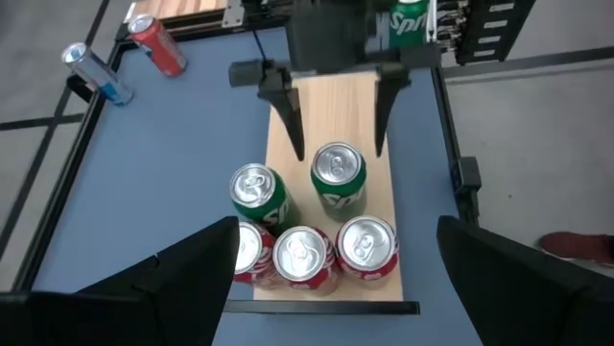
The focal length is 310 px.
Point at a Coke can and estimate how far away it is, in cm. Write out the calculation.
Position in the image: (303, 251)
Edges: (273, 260), (336, 260)
Size in the image = 336 - 273 = 63 px
Physical size ≈ 6.3 cm
Depth = focal length × physical size / size in the image = 310 × 6.3 / 63 = 31.0 cm
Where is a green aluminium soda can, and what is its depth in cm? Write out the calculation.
Position in the image: (338, 164)
Edges: (312, 182), (365, 182)
Size in the image = 365 - 312 = 53 px
Physical size ≈ 5.8 cm
Depth = focal length × physical size / size in the image = 310 × 5.8 / 53 = 33.9 cm
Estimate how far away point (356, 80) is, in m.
0.542
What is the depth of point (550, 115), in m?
1.409
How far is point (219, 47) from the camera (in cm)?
72.4
